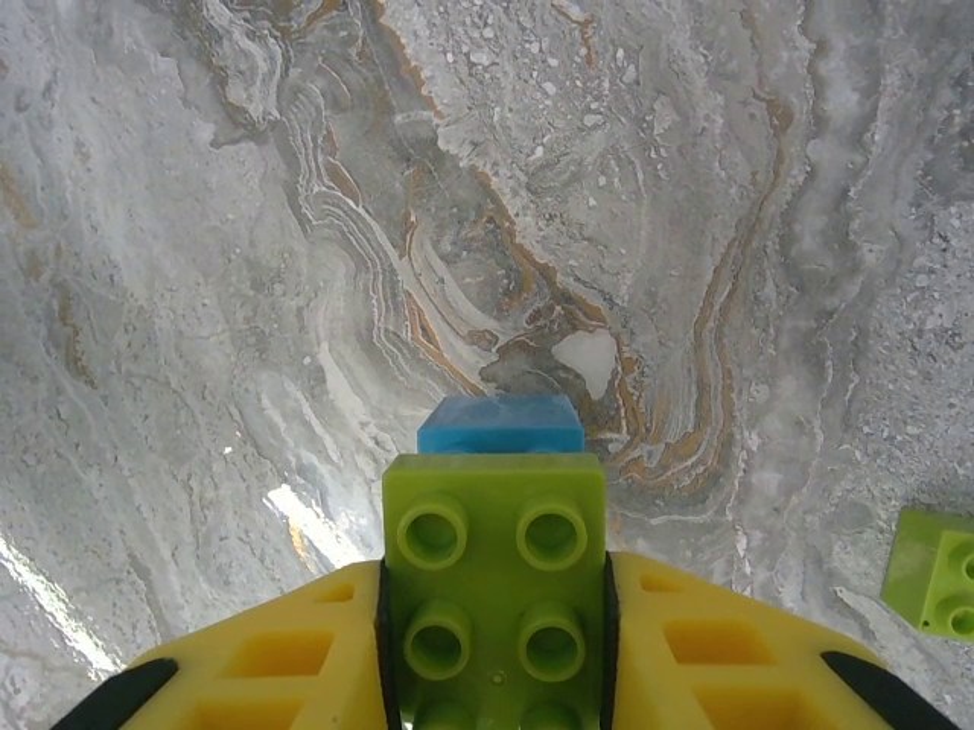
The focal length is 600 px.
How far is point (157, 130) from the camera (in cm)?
18.5
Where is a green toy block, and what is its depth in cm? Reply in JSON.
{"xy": [929, 589], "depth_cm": 16.9}
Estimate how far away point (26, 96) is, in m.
0.186
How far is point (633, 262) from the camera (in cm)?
18.2
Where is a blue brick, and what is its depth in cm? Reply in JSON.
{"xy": [502, 425], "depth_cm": 11.5}
